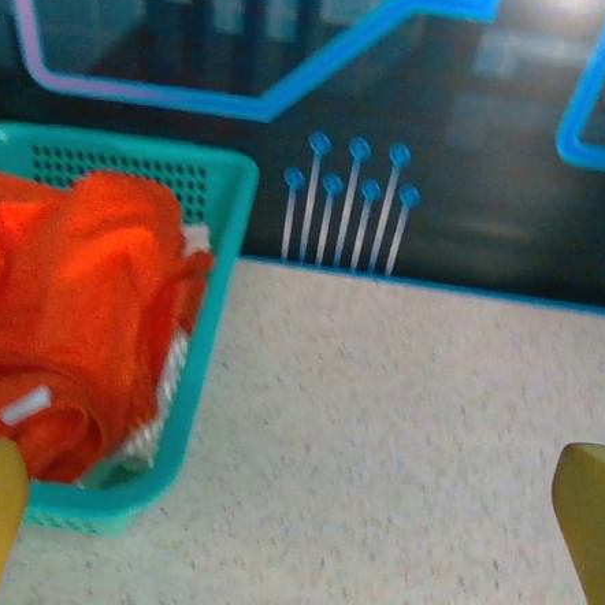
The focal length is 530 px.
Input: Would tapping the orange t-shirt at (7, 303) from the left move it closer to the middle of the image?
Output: Yes
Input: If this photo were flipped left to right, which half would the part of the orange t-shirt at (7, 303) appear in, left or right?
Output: Right
